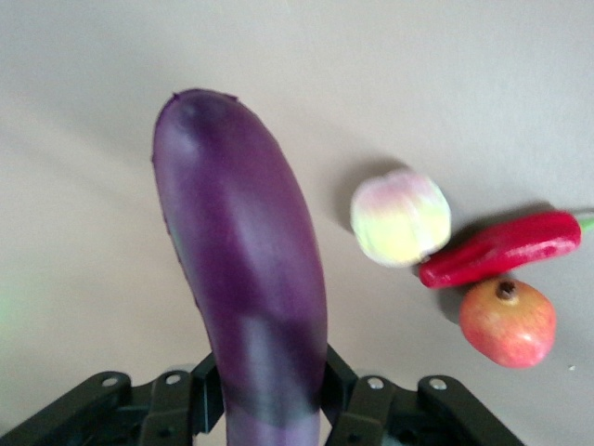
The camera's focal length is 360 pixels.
[request] Guess how far the surface at (353, 127) is from the lens. Round it.
[reply] Approximately 31 cm
[request] Depth of the surface at (77, 229) from the viewer? Round it.
[reply] Approximately 38 cm
[request] Estimate the camera's range to the surface at (329, 232). Round it.
[reply] Approximately 35 cm
[request] distance from camera to the surface at (262, 305)? Round it.
[reply] Approximately 10 cm
[request] Determine whether the surface at (13, 127) is located at a distance greater than 20 cm from the camera.
[reply] Yes
[request] Compute the depth of the surface at (56, 95) in camera coordinates. Round it.
[reply] Approximately 33 cm
[request] Determine the distance from the surface at (519, 288) to the surface at (77, 229). Round it.
[reply] Approximately 44 cm
[request] distance from camera to the surface at (519, 288)? Round it.
[reply] Approximately 31 cm
